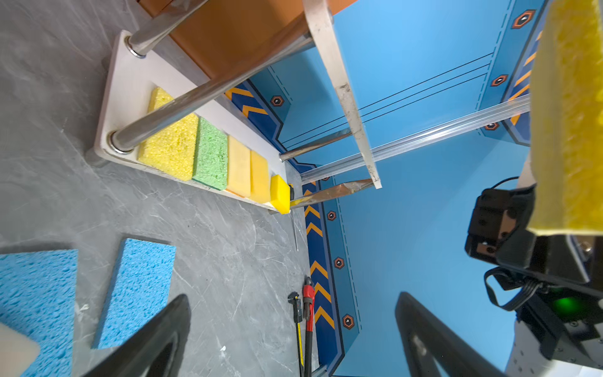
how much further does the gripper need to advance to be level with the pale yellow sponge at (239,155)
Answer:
38.6 cm along the approach axis.
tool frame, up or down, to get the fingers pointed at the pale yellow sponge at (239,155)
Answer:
It's down in the gripper's frame.
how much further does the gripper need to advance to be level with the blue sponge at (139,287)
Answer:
14.6 cm along the approach axis.
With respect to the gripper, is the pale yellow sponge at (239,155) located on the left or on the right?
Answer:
Left, no doubt.
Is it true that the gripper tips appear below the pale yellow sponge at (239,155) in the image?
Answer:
Yes.
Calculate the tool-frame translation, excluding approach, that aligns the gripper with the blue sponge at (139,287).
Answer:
Go 21.4 cm to the left and 16.5 cm down.
